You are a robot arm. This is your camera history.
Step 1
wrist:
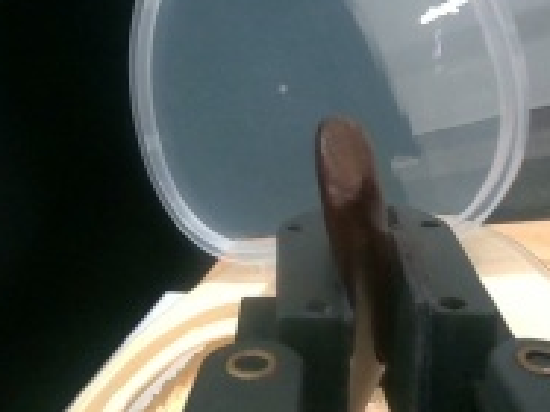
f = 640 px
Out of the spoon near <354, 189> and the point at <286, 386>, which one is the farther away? The spoon near <354, 189>
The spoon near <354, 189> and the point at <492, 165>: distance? ~90 millimeters
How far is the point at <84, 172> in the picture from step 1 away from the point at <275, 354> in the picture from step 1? ~1301 millimeters
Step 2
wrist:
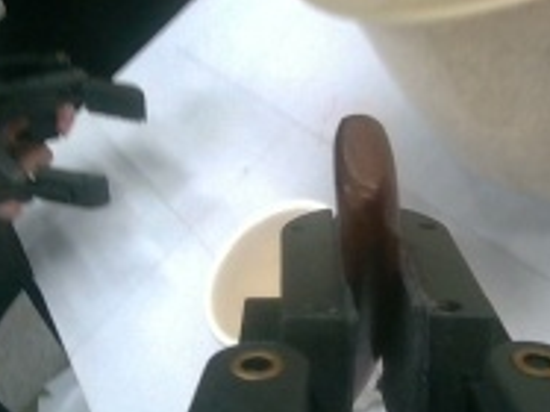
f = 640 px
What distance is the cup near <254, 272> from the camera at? ~260 millimeters
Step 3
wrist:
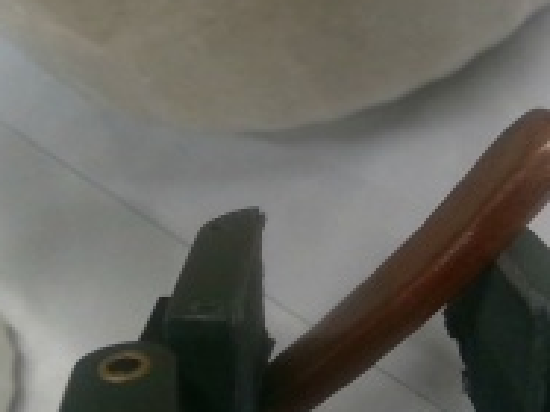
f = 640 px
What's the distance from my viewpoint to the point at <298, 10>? ~103 millimeters
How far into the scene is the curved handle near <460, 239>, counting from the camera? ~83 millimeters
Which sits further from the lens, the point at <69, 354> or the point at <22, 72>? The point at <22, 72>
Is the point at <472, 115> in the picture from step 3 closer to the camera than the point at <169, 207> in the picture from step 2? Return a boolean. True
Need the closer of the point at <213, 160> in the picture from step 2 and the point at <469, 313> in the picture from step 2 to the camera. The point at <469, 313> in the picture from step 2
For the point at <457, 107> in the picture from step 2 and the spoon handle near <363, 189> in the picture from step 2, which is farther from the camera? The point at <457, 107> in the picture from step 2
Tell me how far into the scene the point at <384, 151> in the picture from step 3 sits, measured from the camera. ~149 millimeters
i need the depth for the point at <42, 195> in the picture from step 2 ~365 millimeters
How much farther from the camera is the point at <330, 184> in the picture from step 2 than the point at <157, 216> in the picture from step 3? 185 millimeters
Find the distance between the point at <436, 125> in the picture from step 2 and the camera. ~249 millimeters
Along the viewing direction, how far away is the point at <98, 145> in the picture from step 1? ~1339 millimeters
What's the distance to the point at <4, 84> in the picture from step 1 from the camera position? ~1213 millimeters
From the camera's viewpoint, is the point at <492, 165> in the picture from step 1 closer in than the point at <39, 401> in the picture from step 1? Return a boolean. True
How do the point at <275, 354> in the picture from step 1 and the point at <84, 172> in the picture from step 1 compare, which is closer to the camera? The point at <275, 354> in the picture from step 1
